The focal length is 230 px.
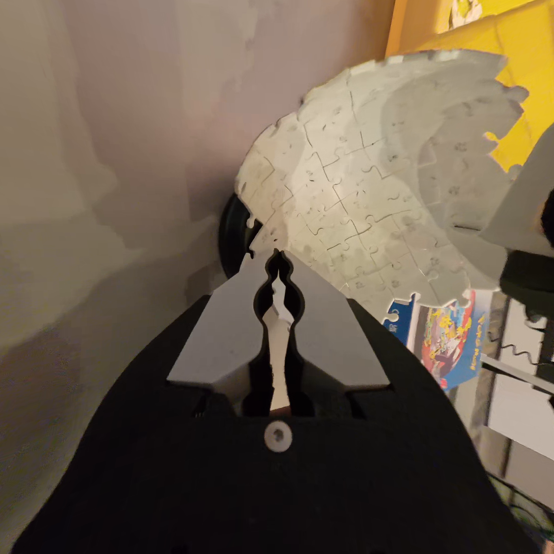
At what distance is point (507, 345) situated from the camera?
3347 millimetres

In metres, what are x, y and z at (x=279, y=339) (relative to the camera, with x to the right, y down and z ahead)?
(0.002, 0.047, 0.175)

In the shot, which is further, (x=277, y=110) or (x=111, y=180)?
(x=277, y=110)

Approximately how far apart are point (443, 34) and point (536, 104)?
0.10m

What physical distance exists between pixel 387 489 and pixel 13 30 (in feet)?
0.58

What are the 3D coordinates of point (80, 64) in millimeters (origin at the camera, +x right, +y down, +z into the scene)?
(-80, -87, 95)

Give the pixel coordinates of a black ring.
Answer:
(232, 237)

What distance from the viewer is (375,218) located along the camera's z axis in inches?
6.06

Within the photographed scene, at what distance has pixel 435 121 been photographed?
102mm

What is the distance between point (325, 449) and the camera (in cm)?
4.8

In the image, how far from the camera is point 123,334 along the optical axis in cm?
11.7

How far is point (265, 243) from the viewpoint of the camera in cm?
14.5

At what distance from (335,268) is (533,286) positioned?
0.10m

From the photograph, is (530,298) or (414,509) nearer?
(414,509)

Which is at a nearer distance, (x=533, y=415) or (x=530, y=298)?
(x=530, y=298)

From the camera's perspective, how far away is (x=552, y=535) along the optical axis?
276.3 cm

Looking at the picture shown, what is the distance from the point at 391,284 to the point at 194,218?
129 millimetres

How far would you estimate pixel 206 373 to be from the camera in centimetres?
6.6
